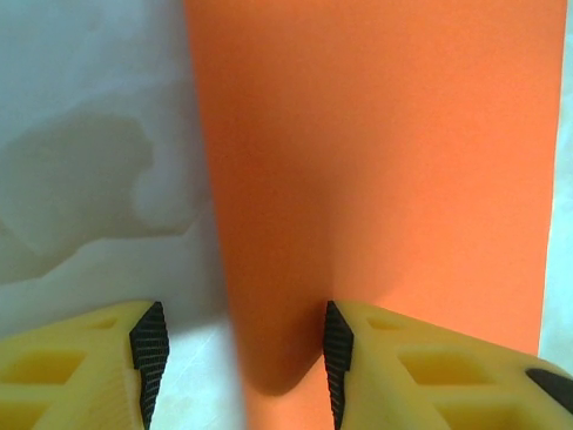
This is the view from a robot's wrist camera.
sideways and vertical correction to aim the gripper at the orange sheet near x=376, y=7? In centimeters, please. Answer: right by 2.6 cm, up by 5.8 cm
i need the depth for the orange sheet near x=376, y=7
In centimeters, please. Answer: 9.0 cm
